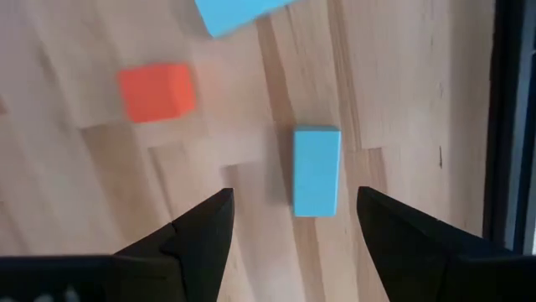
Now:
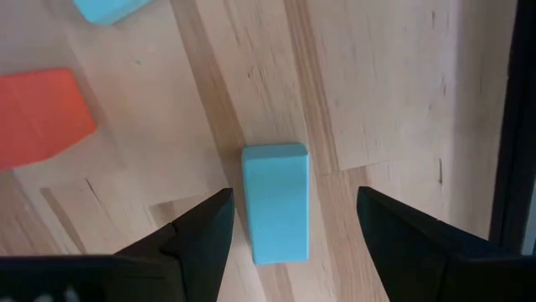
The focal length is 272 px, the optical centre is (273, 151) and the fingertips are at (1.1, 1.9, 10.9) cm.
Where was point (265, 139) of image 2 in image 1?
[309, 120]
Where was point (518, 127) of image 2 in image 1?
[499, 123]
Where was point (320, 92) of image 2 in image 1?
[350, 88]
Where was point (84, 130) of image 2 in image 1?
[186, 107]
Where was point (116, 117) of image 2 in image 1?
[209, 99]
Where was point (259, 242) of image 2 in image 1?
[298, 198]
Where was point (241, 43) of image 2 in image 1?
[298, 51]
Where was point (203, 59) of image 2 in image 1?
[272, 61]
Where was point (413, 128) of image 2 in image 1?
[418, 120]
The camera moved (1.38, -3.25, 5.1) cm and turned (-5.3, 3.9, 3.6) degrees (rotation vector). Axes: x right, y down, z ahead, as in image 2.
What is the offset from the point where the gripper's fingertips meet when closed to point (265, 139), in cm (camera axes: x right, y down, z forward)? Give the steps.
Match in image 1: (309, 120)
Lens distortion: small
Corrected for the turn = (309, 120) rotated by (5.3, -3.9, -3.6) degrees = (288, 93)
Parallax in y = 93 − 139 = -46 px
Pixels from centre = 93 − 151 = -58 px
Depth = (focal length × move down − pixels from centre × move ahead) ÷ parallax = (272 × (-3.25) − (-58) × 5.1) ÷ (-46) = (-884 − (-295.8)) ÷ (-46) = -588.2 ÷ (-46) = 12.8 cm
Right of the camera = (x − centre x) × depth ÷ focal length = (265 − 273) × 12.8 ÷ 272 = -0.4 cm
Down from the camera = (y − centre y) × depth ÷ focal length = (139 − 151) × 12.8 ÷ 272 = -0.6 cm
Offset = (right, down, depth) − fingertips = (-0.4, -0.6, 12.8) − (1.1, 1.9, 10.9) = (-1.5, -2.5, 1.9) cm
Between the fingers? no
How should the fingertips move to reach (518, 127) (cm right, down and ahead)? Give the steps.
Match in image 1: (499, 123)
Lens distortion: small
Corrected for the turn = (499, 123) rotated by (5.3, -3.9, -3.6) degrees = (470, 86)
Parallax in x = 470 − 518 = -48 px
Pixels from centre = 470 − 273 = 197 px
Depth = (focal length × move right − pixels from centre × move ahead) ÷ parallax = (272 × 1.38 − 197 × 5.1) ÷ (-48) = (375.36 − 1004.7) ÷ (-48) = -629.34 ÷ (-48) = 13.1 cm
Right of the camera ≈ 12.0 cm
Down from the camera ≈ -1.1 cm
Offset = (right, down, depth) − fingertips = (12.0, -1.1, 13.1) − (1.1, 1.9, 10.9) = (10.9, -3.0, 2.2) cm
Between the fingers? no
